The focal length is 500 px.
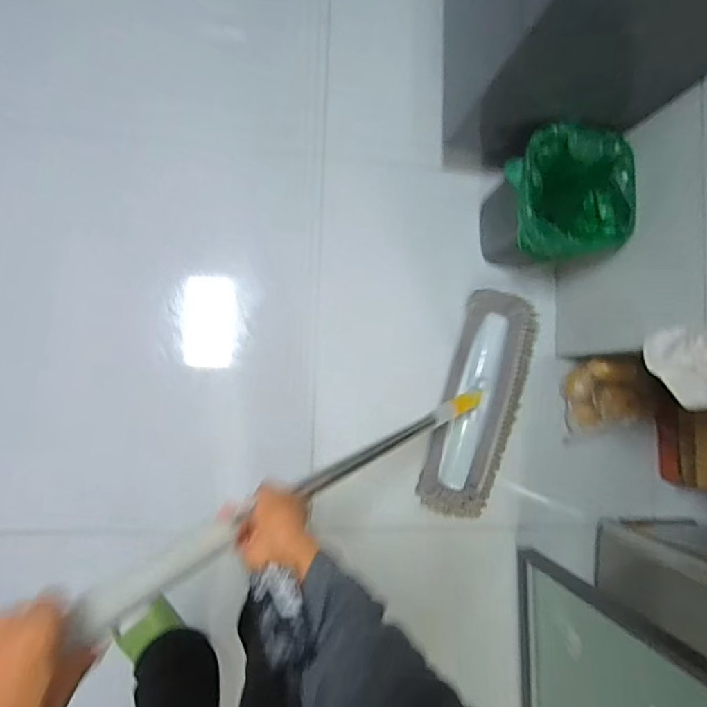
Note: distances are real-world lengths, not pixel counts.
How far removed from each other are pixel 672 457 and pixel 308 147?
106.0cm

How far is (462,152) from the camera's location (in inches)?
43.59

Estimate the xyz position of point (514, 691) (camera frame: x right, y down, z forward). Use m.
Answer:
(0.339, 0.711, 1.069)

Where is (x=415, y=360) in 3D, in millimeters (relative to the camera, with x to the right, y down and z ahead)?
(137, 14, 1113)

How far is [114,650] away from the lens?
2.973 ft

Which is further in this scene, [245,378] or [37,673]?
[245,378]

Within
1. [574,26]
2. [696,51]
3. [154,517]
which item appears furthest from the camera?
[154,517]

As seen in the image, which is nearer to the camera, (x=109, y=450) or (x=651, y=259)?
(x=651, y=259)

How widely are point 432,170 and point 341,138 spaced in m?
0.211

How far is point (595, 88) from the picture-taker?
0.930 m

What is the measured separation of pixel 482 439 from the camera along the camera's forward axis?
1.083 meters

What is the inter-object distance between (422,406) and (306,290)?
356 millimetres

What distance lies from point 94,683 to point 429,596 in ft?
2.041

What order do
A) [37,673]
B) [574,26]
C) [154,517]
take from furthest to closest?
[154,517]
[574,26]
[37,673]

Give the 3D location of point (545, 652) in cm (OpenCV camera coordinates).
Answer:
(39.5, 61.5, 104.4)

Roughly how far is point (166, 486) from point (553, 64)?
1162 mm

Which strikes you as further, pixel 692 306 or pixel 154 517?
pixel 154 517

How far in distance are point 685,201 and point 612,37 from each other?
0.323m

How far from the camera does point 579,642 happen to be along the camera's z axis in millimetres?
879

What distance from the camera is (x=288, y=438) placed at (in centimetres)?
108.2

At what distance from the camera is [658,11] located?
2.651 ft

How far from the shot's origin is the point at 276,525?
0.449 metres

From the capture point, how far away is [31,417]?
1.059 m
